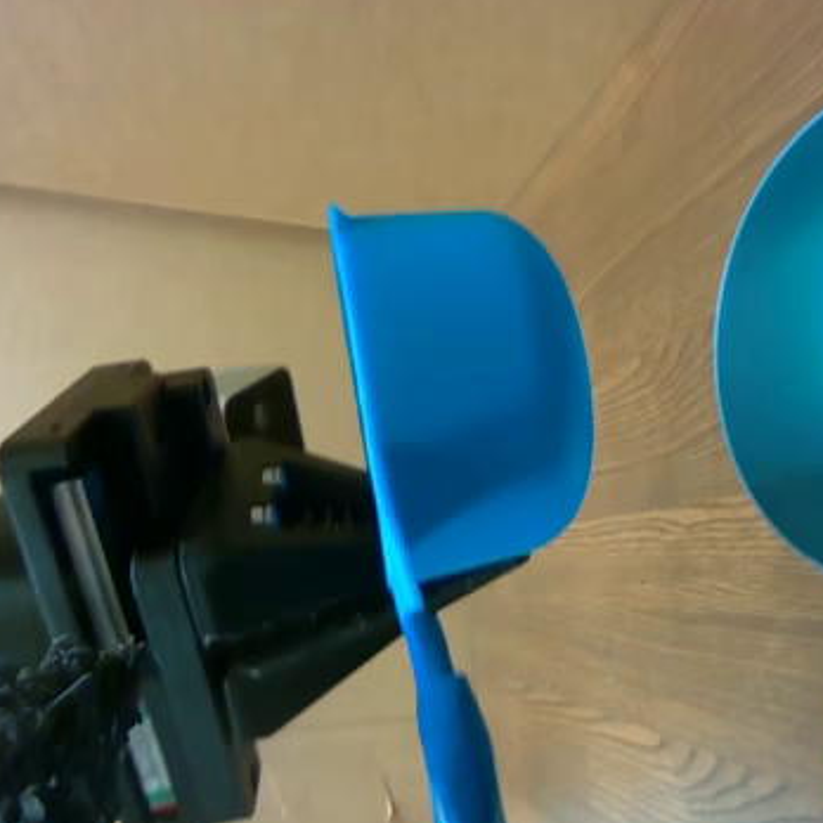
How far would my fingertips travel in a straight line to get to the blue scoop at pixel x=464, y=332?
(a) 7 centimetres
(b) 12 centimetres
a
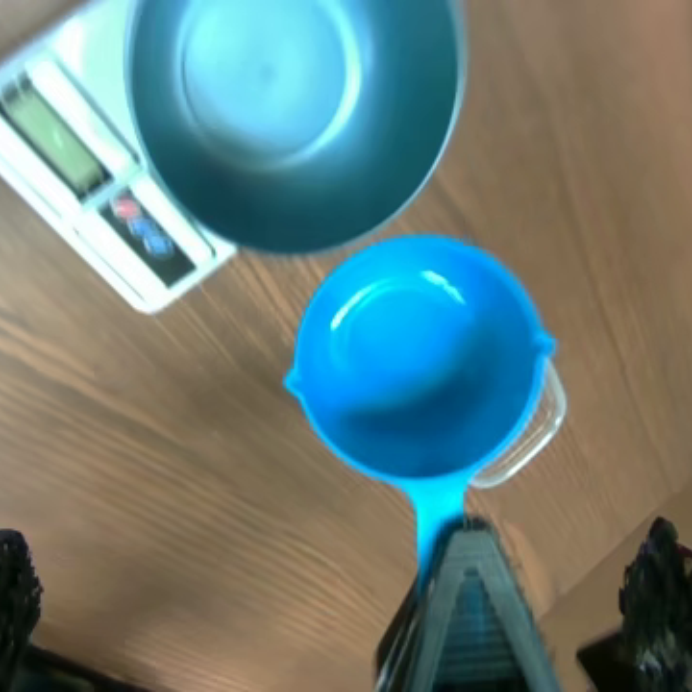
How far would my fingertips travel in a straight line to get to the blue scoop at pixel x=414, y=381?
(a) 8 centimetres
(b) 15 centimetres
b
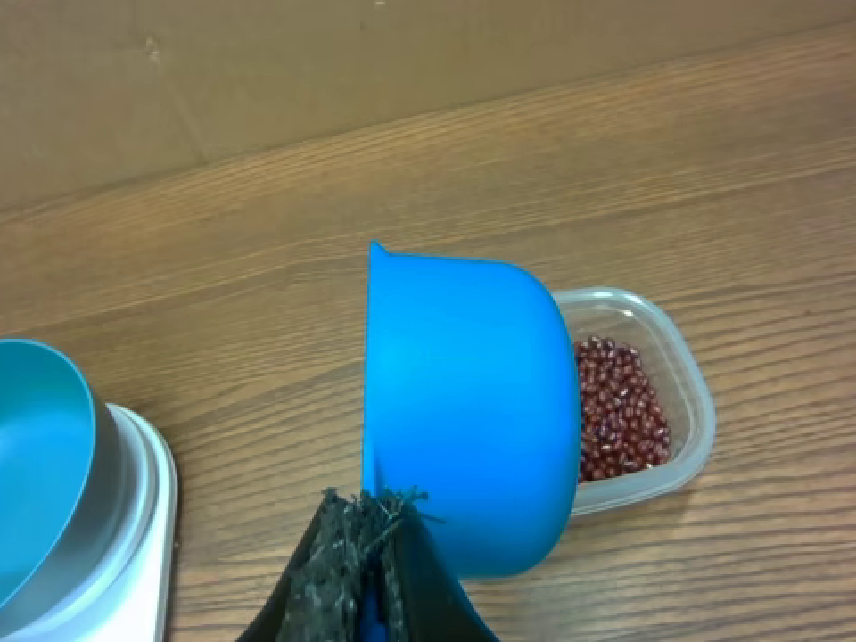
How far would my fingertips travel in a straight line to get to the scale at pixel x=113, y=612?
(a) 64 centimetres
(b) 94 centimetres
(c) 44 centimetres
(d) 30 centimetres
d
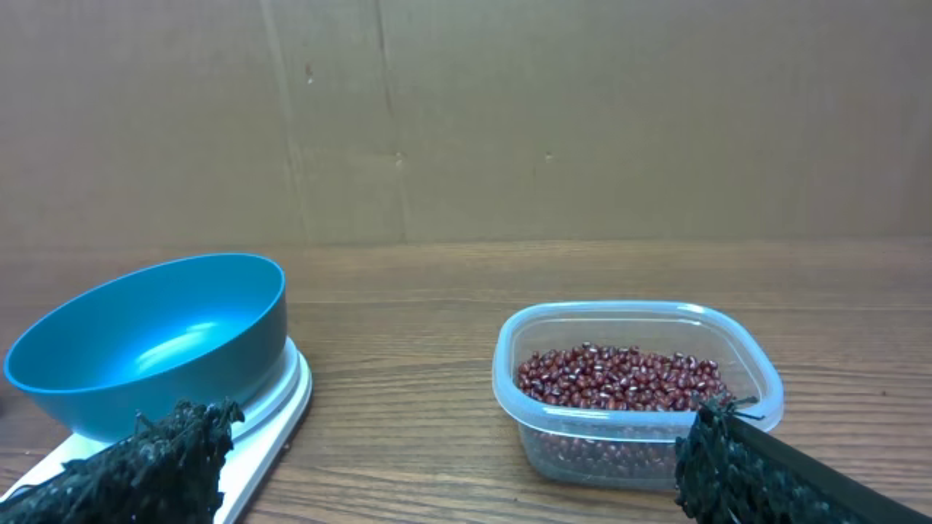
How far would my fingertips travel in a straight line to get to the bowl at pixel x=169, y=335?
(a) 72 centimetres
(b) 135 centimetres
(c) 255 centimetres
(d) 38 centimetres
d
